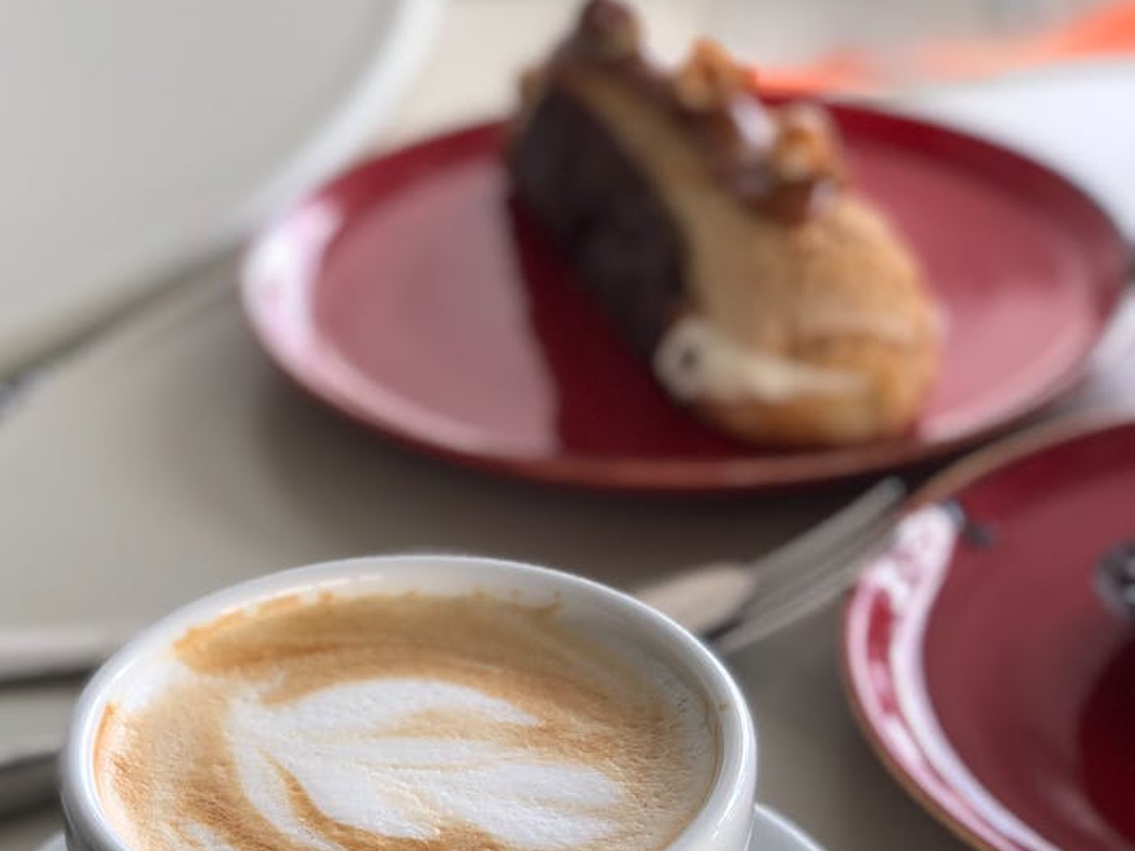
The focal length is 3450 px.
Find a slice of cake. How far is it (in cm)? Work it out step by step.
Position in the image: (723, 237)
Endpoints: (550, 57), (906, 426)
Apparent span = sqrt((906 - 550)**2 + (426 - 57)**2) = 513 px
Actual span ~ 10.7 cm
Distance = focal length * actual span / apparent span = 3450 * 10.7 / 513 = 72.0 cm
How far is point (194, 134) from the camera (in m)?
0.828
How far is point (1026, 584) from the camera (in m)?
0.620
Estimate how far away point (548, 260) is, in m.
0.780
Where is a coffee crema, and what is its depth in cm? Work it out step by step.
Position in the image: (400, 759)
Endpoints: (94, 759), (715, 759)
Apparent span = 715 - 94 = 621 px
Actual span ~ 9.2 cm
Distance = focal length * actual span / apparent span = 3450 * 9.2 / 621 = 51.1 cm
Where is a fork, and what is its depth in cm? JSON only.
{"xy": [31, 763], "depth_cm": 57.8}
